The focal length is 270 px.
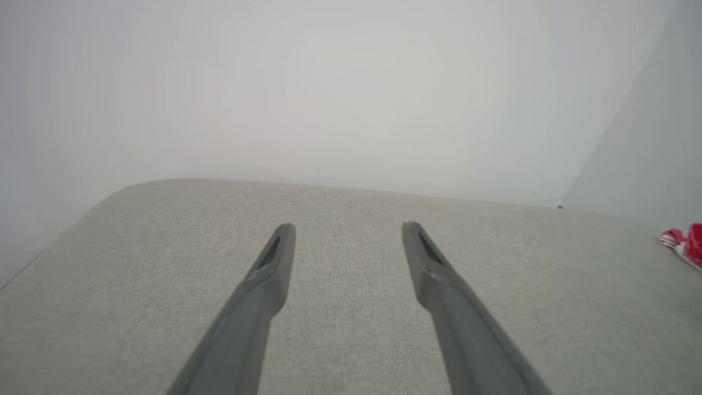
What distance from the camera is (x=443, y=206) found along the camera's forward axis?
1.402 ft

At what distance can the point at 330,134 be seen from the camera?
1.926ft

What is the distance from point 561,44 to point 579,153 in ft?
1.002

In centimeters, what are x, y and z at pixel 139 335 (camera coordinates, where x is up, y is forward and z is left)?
(-11.6, 20.3, 16.4)

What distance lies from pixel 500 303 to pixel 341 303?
0.161 metres

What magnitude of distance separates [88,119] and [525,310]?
774 millimetres

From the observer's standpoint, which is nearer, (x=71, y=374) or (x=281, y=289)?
(x=281, y=289)

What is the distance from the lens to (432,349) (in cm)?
22.0

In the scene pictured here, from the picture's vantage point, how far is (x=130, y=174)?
1.878ft

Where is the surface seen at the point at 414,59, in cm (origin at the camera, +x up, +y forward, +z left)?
(25.1, 52.4, -12.7)

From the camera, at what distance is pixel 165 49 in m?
0.466

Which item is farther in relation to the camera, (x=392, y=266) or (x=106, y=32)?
(x=106, y=32)

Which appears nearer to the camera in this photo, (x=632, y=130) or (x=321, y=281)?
(x=321, y=281)

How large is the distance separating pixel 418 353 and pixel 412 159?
0.480 metres

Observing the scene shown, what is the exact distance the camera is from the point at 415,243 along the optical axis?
8.5cm

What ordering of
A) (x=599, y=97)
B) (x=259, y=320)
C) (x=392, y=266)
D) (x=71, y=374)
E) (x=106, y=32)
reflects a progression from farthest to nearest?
(x=599, y=97) > (x=106, y=32) > (x=392, y=266) > (x=71, y=374) > (x=259, y=320)

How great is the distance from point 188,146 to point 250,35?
26.0 centimetres

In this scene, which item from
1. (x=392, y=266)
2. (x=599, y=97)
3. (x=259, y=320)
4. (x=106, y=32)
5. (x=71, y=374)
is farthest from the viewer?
(x=599, y=97)

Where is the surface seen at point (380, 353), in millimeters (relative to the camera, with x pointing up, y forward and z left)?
(-132, 213, -25)

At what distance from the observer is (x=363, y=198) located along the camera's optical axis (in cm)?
42.5

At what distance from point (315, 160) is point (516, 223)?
40.6cm

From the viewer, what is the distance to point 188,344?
20.1 cm

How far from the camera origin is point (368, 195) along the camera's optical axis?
43.6 centimetres
